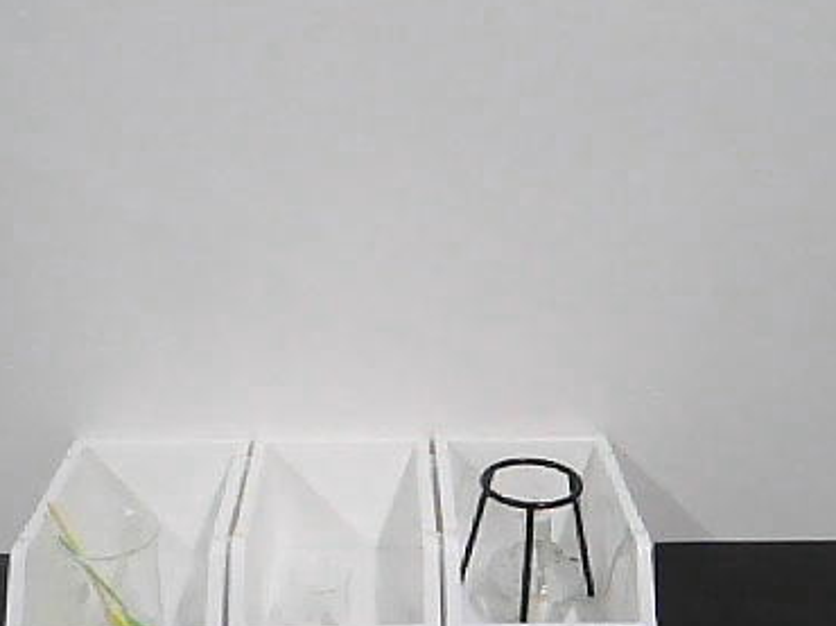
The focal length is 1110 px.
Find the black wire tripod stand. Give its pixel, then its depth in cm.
(486, 480), 98.8 cm
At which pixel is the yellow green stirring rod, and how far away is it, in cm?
(123, 618), 89.9 cm
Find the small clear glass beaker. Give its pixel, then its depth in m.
(319, 606), 0.922 m
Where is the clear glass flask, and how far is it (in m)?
(556, 586), 0.917 m
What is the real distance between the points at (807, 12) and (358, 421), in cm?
48.8
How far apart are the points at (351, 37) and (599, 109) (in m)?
0.203
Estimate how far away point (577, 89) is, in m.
0.873
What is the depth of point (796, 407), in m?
0.994
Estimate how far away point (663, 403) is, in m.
0.981
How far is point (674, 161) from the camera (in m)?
0.900
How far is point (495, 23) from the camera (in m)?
0.852
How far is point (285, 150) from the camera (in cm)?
88.3
